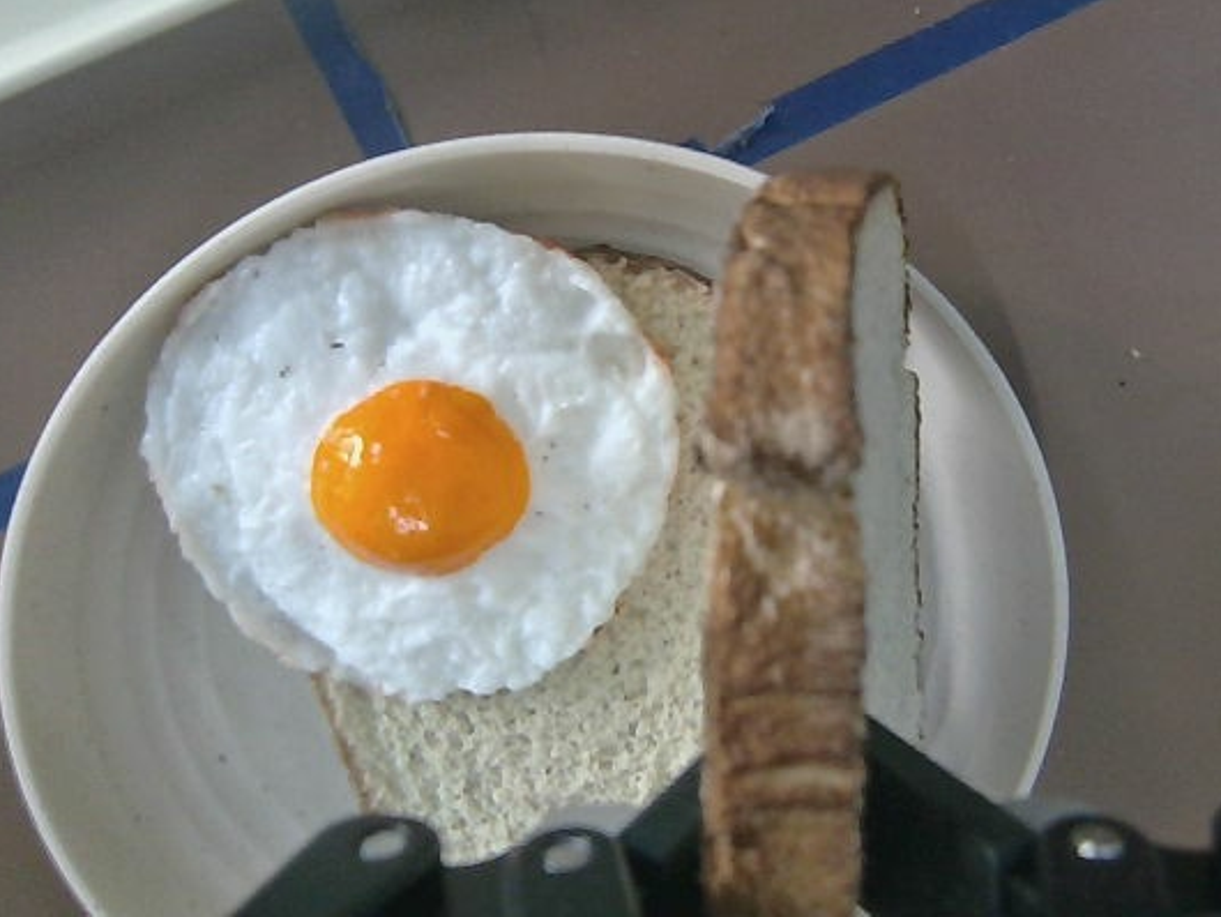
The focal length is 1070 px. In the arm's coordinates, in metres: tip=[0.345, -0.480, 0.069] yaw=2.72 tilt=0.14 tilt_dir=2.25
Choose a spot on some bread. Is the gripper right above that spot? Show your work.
Bread: pixel (812, 408)
Going straight down, the gripper lands at: (802, 757)
Offset right in the picture: about -0.009 m
Offset up in the picture: about 0.063 m
Picture right, in the arm's axes = (cos(yaw), sin(yaw)) = (cos(2.72), sin(2.72)) = (-0.912, 0.409)
Picture up, in the arm's axes = (-sin(yaw), cos(yaw)) = (-0.409, -0.912)
Move = offset right * picture right + offset up * picture up = -0.009 * (-0.912, 0.409) + 0.063 * (-0.409, -0.912) = (-0.018, -0.061) m
New position = tip + move = (0.345, -0.480) + (-0.018, -0.061) = (0.327, -0.541) m
Length of the move = sqrt((-0.018)^2 + (-0.061)^2) = 0.064 m
Lined up (within 0.02 m)? 0.064 >= 0.02, so no
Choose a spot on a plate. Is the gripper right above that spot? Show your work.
Plate: pixel (176, 761)
Going straight down, the gripper lands at: (802, 757)
Offset right in the picture: about -0.114 m
Offset up in the picture: about -0.026 m
Picture right, in the arm's axes = (cos(yaw), sin(yaw)) = (cos(2.72), sin(2.72)) = (-0.912, 0.409)
Picture up, in the arm's axes = (-sin(yaw), cos(yaw)) = (-0.409, -0.912)
Move = offset right * picture right + offset up * picture up = -0.114 * (-0.912, 0.409) + (-0.026) * (-0.409, -0.912) = (0.115, -0.023) m
New position = tip + move = (0.345, -0.480) + (0.115, -0.023) = (0.460, -0.503) m
Length of the move = sqrt(0.115^2 + (-0.023)^2) = 0.117 m
Lined up (within 0.02 m)? 0.117 >= 0.02, so no
